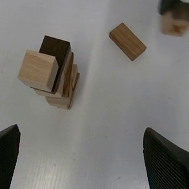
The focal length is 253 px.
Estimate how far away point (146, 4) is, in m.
0.442
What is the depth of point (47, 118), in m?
0.396
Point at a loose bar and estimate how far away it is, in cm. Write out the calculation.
Pixel: (128, 42)
Endpoints: (114, 27), (140, 55)
Apparent size = √((140 − 114)² + (55 − 27)²) = 38 px
Physical size ≈ 6.3 cm
Distance = focal length × physical size / apparent size = 253 × 6.3 / 38 = 41.9 cm
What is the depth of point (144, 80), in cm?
41.2
